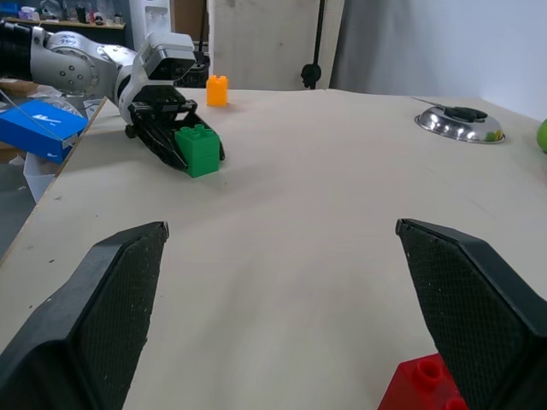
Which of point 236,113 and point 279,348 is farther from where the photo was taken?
point 236,113

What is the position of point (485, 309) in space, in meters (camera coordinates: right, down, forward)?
(0.043, 0.021, 0.065)

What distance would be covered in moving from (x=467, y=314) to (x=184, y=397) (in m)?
0.129

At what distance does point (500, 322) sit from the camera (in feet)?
0.200

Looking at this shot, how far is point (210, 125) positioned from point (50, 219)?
0.838 feet

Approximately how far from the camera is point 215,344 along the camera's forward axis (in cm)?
17.5

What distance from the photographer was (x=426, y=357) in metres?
0.139

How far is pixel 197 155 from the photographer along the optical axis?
0.326 meters

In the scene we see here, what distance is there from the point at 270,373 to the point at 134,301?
111 mm

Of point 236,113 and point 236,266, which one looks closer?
point 236,266

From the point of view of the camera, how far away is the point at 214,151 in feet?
1.108

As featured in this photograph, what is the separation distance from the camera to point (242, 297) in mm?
205

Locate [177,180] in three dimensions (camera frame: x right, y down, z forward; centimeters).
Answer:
(-8.7, -2.2, 32.7)

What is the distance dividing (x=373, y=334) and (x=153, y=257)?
0.474 feet

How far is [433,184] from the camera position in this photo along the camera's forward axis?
365 millimetres

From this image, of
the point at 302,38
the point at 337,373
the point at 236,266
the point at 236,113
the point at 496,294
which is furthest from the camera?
the point at 302,38

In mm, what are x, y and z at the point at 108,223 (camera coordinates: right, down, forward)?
(-124, 15, 262)

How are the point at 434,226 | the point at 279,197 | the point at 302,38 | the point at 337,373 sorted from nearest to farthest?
the point at 434,226, the point at 337,373, the point at 279,197, the point at 302,38

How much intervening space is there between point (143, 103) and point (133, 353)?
33.2 cm

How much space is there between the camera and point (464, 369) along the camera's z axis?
0.232ft

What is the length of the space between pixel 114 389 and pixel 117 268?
0.023 metres

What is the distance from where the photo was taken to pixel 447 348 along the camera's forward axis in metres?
0.077

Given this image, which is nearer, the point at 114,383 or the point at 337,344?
the point at 114,383
